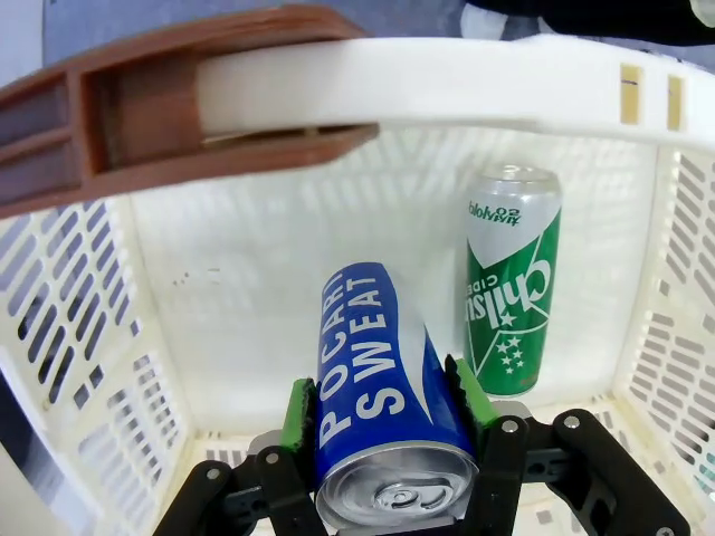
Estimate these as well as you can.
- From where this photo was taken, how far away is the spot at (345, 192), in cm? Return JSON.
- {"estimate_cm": 23.2}
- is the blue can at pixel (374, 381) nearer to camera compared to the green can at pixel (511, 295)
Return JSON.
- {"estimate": true}
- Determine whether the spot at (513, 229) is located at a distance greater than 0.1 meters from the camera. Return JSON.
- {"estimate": true}
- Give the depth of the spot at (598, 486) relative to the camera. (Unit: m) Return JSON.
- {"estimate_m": 0.078}
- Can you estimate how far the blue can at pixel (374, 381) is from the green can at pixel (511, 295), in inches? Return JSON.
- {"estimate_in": 4.7}
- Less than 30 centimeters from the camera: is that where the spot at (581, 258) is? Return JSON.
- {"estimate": true}
